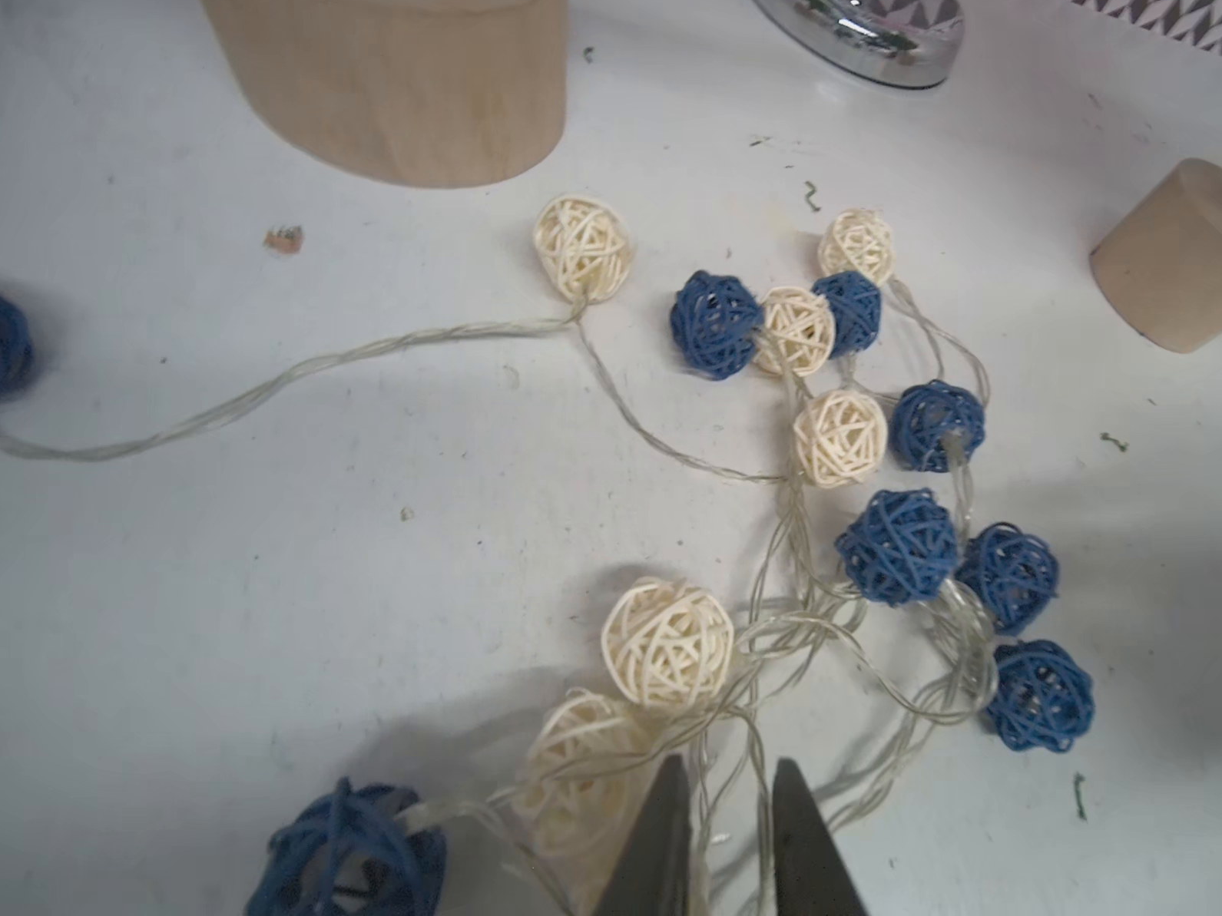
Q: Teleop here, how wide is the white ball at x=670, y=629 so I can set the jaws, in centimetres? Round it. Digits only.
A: 3
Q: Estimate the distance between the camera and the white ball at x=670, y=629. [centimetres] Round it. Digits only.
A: 12
